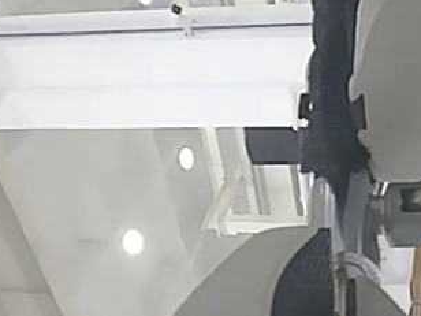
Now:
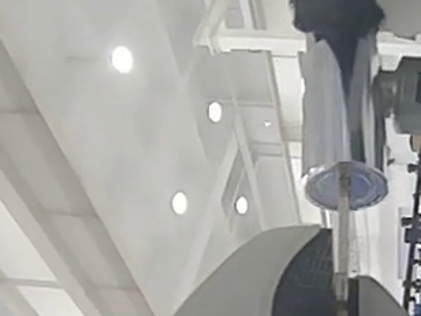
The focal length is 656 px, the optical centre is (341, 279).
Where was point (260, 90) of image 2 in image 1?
hidden
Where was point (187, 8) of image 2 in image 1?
[197, 197]
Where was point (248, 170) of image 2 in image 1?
out of view
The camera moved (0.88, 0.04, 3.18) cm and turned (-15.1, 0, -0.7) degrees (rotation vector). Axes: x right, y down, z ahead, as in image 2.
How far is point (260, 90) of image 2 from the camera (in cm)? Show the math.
In image 1: hidden, so can't triangulate
Depth by eye ≈ 654.1 cm
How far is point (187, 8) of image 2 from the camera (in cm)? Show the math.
In image 1: (197, 197)
Lens distortion: small
Corrected for the turn = (197, 197) rotated by (15.1, 0, 0.7) degrees = (189, 9)
Parallax in x = 189 - 187 = 2 px, too small to triangulate
Depth by eye ≈ 598.3 cm
